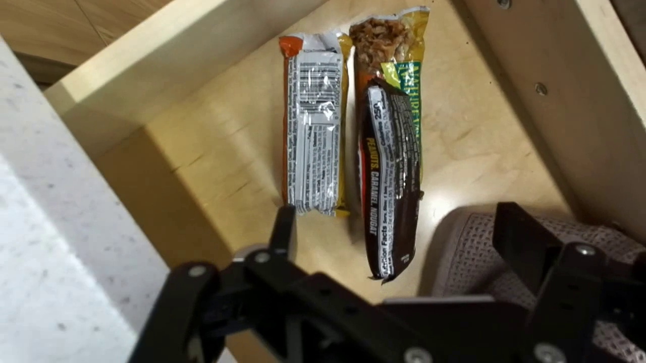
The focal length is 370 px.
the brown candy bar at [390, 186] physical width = 3.5 cm
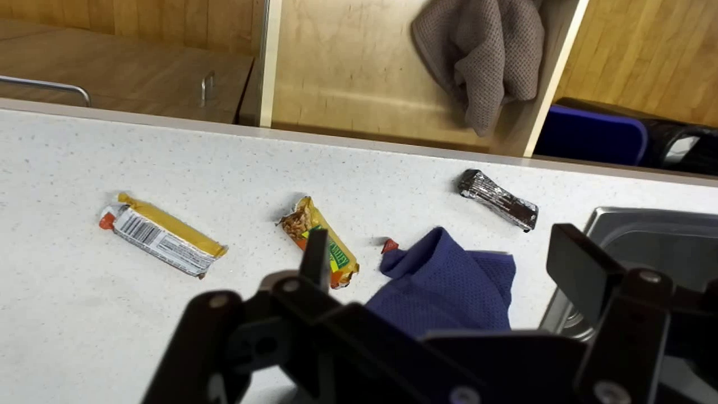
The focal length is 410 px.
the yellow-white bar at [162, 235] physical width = 4.5 cm
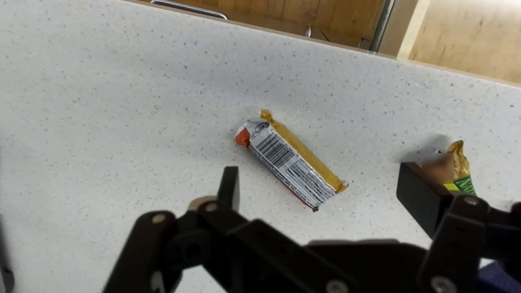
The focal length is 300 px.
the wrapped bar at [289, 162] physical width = 4.3 cm
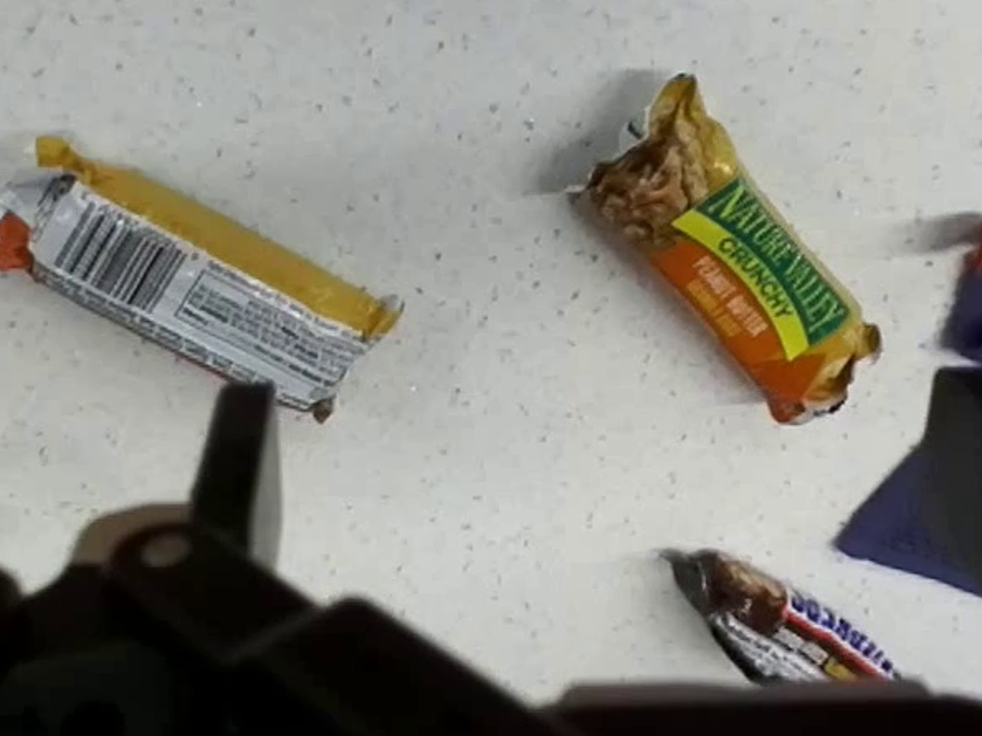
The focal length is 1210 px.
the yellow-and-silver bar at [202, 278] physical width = 4.3 cm
